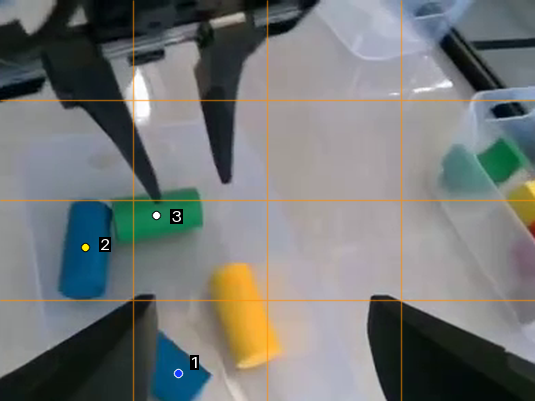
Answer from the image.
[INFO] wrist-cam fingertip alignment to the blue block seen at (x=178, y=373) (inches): left: 1.4, down: 3.8
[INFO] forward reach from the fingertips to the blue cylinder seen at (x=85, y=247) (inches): 6.5
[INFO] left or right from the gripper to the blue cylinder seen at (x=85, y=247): left
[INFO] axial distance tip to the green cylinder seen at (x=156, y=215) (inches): 7.5
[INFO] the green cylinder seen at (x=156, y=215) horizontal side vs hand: left
